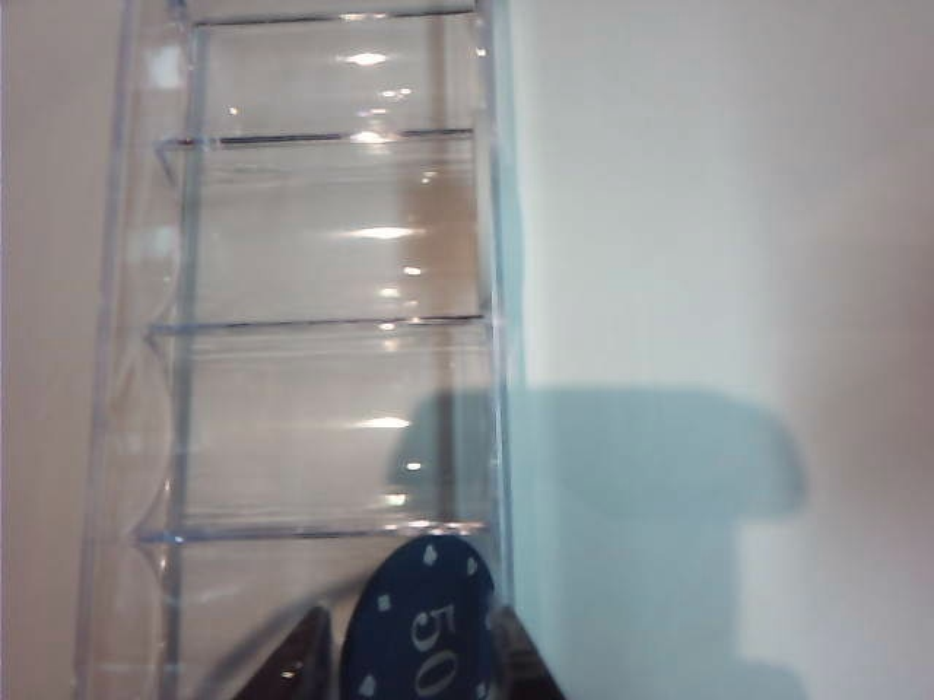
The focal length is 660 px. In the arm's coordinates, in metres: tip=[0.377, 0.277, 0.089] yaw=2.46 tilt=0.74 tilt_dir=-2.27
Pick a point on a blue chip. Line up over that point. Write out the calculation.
Blue chip: pixel (419, 629)
Where the gripper would land: (418, 592)
Gap right in the picture ≈ 0.001 m
Gap up in the picture ≈ -0.006 m
Picture right, in the arm's axes = (cos(yaw), sin(yaw)) = (cos(2.46), sin(2.46)) = (-0.777, 0.630)
Picture up, in the arm's axes = (-sin(yaw), cos(yaw)) = (-0.630, -0.777)
Move = gap right · picture right + gap up · picture up = 0.001 · (-0.777, 0.630) + (-0.006) · (-0.630, -0.777) = (0.003, 0.005) m
New position = tip + move = (0.377, 0.277) + (0.003, 0.005) = (0.380, 0.282) m
Length of the move = √(0.003² + 0.005²) = 0.006 m
Lined up before the move (within 0.02 m)? 0.006 < 0.02, so yes
